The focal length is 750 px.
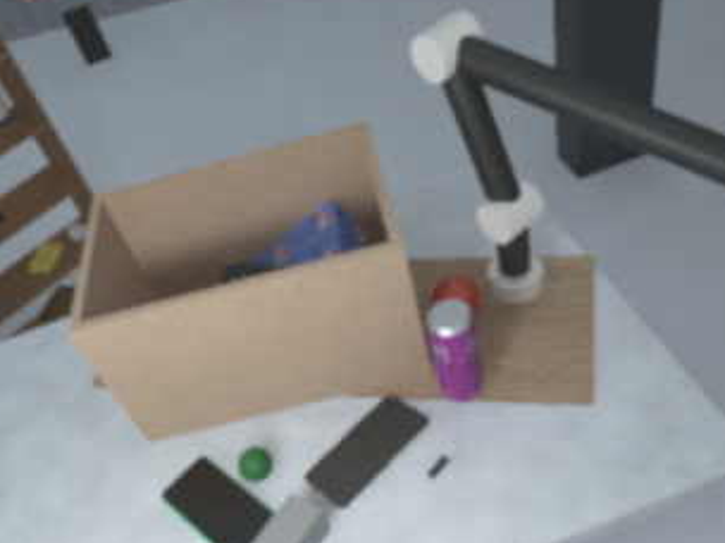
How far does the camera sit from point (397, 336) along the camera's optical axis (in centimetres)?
88.9

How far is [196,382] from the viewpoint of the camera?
890mm

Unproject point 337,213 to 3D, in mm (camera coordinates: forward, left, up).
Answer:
(1012, 36, 77)

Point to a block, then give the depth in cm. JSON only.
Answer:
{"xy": [287, 541], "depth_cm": 76.5}

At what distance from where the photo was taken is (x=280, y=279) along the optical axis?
2.634ft

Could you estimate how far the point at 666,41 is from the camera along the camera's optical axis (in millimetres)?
2606

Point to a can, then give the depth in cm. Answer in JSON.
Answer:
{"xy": [456, 351], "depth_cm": 83.1}

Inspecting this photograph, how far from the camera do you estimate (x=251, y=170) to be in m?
0.999

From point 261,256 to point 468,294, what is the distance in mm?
309

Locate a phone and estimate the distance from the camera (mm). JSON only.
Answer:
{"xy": [218, 508], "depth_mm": 852}

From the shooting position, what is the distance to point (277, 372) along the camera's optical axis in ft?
2.953

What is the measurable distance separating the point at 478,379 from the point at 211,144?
2.092m

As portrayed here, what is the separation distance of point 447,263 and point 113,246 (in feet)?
1.526

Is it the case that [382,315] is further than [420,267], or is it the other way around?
[420,267]

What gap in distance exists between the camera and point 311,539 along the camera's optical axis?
78.2cm

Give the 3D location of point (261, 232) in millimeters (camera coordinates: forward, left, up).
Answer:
(1068, 147, 55)

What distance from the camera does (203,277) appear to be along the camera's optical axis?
1.107m

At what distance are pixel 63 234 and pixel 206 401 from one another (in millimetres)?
1468
